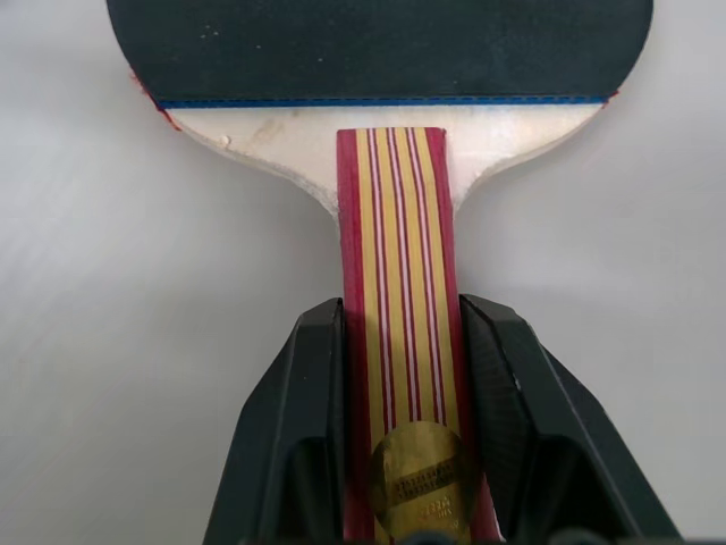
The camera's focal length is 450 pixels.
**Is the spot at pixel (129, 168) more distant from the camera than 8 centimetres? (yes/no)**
Yes.

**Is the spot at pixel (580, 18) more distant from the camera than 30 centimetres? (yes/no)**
No.

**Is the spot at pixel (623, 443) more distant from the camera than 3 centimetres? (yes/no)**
Yes.

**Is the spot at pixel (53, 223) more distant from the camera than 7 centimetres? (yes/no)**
Yes.

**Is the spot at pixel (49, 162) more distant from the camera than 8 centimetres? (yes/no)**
Yes.

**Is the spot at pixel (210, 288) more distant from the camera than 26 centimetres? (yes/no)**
No.

